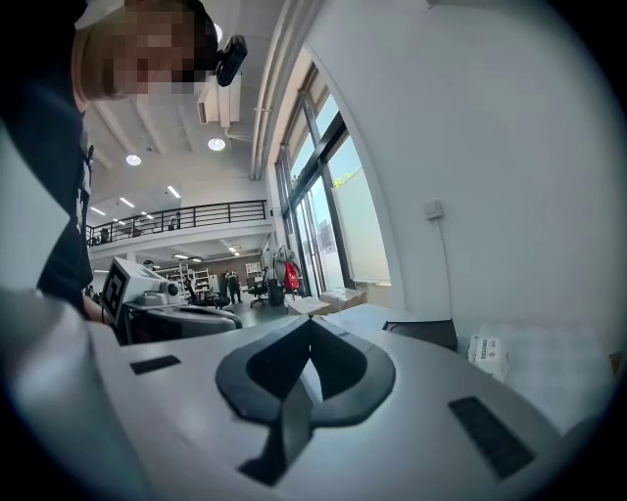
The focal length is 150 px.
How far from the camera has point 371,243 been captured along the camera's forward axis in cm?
154.0

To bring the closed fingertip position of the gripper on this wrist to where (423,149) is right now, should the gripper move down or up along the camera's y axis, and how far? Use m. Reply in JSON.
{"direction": "up", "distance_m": 0.585}

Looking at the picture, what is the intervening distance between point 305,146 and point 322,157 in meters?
1.186

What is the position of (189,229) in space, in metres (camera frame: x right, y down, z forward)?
(-3.908, -0.524, 3.835)

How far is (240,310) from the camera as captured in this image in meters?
3.759

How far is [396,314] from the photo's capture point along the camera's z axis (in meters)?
0.714

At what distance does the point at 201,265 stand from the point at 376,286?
6.018 metres

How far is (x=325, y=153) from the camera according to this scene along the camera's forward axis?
1915 millimetres

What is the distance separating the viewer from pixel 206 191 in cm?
416.7

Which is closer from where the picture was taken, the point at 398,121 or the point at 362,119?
the point at 398,121

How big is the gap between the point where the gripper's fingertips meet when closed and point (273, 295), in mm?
4098

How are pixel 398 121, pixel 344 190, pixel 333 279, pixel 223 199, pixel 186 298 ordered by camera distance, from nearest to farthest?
pixel 398 121
pixel 344 190
pixel 333 279
pixel 186 298
pixel 223 199

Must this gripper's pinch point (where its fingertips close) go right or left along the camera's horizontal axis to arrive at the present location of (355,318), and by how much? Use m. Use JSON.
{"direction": "right", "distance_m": 0.248}

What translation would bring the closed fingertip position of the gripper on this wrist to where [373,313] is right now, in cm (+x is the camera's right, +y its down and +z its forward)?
(36.5, 35.1, 69.4)

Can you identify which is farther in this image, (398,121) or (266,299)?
(266,299)

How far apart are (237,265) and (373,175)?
5.643m

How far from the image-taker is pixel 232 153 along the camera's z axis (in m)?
4.556

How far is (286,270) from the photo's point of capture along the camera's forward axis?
3138 mm

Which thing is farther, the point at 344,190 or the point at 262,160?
the point at 262,160

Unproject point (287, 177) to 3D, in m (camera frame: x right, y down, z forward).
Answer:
(-0.705, -1.850, 3.739)

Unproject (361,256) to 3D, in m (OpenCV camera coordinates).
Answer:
(0.576, 0.129, 1.711)

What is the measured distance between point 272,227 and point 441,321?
4630mm

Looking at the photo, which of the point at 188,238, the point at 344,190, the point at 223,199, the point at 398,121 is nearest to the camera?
the point at 398,121

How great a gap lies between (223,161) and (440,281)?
6343 millimetres

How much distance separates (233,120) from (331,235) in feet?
13.582

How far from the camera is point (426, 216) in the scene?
678 millimetres

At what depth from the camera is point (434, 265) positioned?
0.675m
